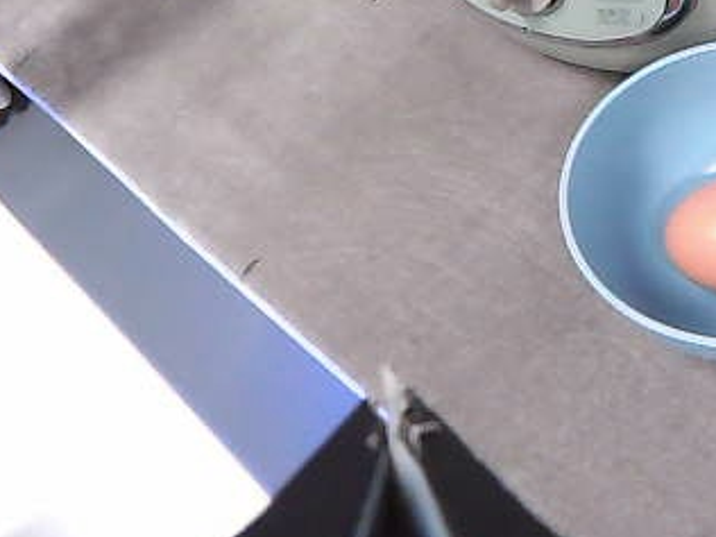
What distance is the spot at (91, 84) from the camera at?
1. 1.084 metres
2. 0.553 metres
2
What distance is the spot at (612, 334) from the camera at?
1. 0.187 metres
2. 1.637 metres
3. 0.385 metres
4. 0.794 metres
3
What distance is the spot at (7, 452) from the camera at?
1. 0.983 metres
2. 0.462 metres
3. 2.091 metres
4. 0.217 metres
2
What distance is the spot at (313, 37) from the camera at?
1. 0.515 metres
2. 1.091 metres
1
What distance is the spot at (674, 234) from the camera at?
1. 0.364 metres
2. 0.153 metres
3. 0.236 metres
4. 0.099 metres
1
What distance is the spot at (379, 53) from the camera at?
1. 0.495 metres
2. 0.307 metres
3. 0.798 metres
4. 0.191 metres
1
